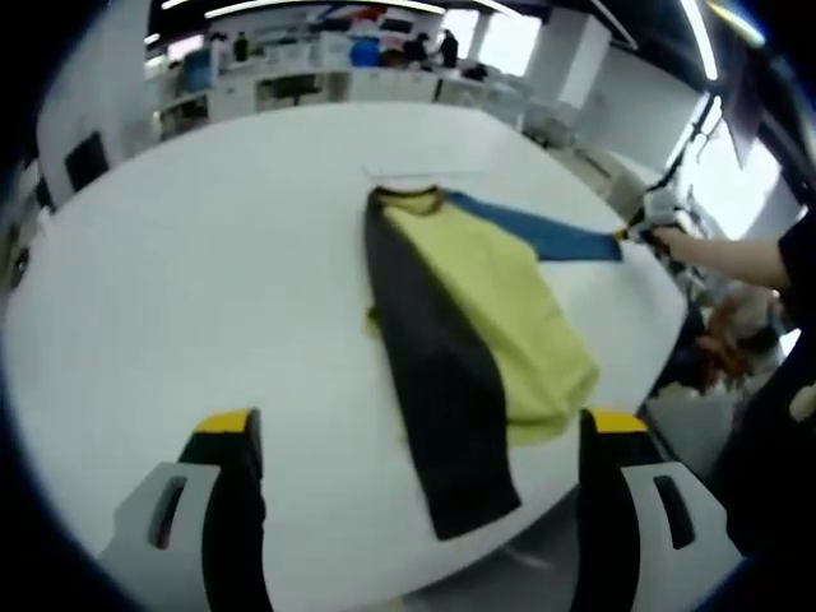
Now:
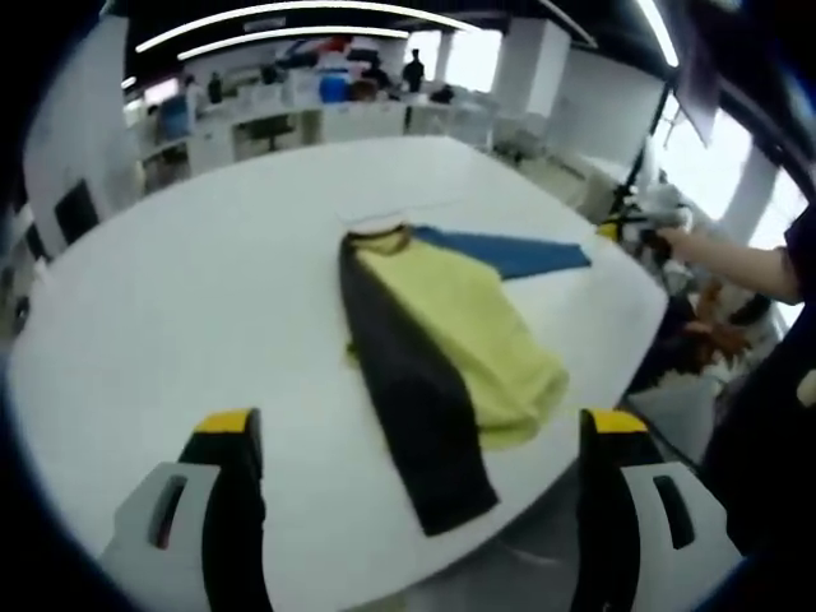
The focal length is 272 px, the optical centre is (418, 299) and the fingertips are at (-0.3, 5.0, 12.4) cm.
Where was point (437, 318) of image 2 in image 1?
[470, 290]
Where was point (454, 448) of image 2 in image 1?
[478, 441]
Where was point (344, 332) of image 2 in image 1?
[367, 295]
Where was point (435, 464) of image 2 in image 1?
[457, 459]
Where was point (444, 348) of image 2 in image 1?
[476, 325]
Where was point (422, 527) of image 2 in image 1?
[435, 528]
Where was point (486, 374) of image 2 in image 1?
[519, 359]
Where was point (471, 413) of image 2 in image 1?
[502, 403]
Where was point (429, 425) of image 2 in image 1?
[455, 413]
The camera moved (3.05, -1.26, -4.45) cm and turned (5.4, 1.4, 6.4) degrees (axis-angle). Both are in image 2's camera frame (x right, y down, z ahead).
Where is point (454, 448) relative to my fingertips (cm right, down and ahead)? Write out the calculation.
In image 1: (478, 441)
Lens distortion: too large to triangulate
Estimated depth ≈ 26.5 cm
Right of the camera ≈ 4.0 cm
Down from the camera ≈ 16.4 cm
From the fingertips = (right, down, depth) - fingertips = (4.0, 16.4, 26.5) - (-0.3, 5.0, 12.4) = (4.3, 11.4, 14.1) cm
Would the fingertips close on that exact spot? no
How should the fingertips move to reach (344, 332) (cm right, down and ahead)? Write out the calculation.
In image 1: (367, 295)
Lens distortion: too large to triangulate
Estimated depth ≈ 36.0 cm
Right of the camera ≈ -10.0 cm
Down from the camera ≈ 4.5 cm
From the fingertips = (right, down, depth) - fingertips = (-10.0, 4.5, 36.0) - (-0.3, 5.0, 12.4) = (-9.7, -0.5, 23.6) cm
Would the fingertips close on that exact spot? no
